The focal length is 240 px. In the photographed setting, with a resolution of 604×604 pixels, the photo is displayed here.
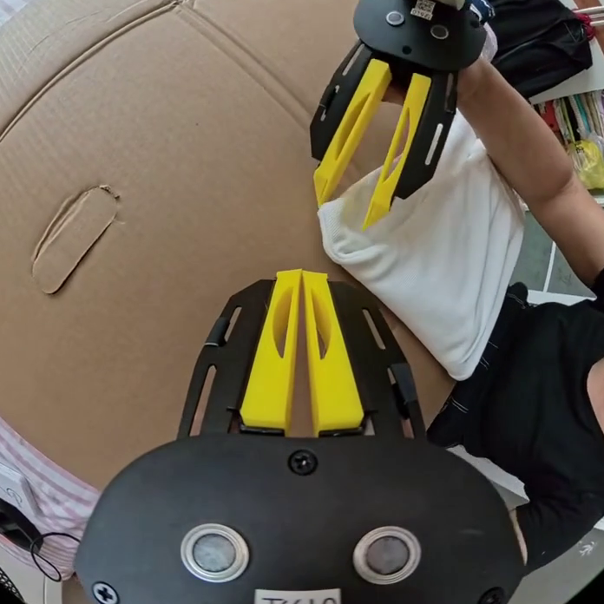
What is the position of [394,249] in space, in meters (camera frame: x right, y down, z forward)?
(0.135, -0.074, 0.336)

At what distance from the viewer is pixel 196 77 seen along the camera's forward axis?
0.692ft

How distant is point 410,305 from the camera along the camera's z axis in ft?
1.191

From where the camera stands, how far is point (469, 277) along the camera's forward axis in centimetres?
37.8

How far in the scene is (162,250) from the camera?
0.246 m

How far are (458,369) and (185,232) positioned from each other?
56.3 centimetres

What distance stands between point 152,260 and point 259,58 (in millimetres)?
322

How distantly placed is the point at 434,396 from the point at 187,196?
648mm

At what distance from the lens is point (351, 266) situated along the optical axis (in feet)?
1.068

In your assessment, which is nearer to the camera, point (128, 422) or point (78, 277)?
point (78, 277)

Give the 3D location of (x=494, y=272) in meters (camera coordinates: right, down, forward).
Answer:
(0.402, -0.049, 0.416)

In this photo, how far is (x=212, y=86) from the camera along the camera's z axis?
0.223 meters

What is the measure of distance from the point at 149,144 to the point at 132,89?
3.58 inches

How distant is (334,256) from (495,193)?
15.78 inches

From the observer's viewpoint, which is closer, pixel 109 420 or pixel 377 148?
pixel 109 420

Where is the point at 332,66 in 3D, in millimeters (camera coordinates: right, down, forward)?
(55, -383, 280)

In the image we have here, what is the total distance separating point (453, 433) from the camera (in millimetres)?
608

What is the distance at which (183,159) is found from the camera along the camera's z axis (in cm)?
23.3

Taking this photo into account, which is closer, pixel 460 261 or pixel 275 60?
pixel 275 60

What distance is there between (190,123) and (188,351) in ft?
0.918

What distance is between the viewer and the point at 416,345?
444 mm
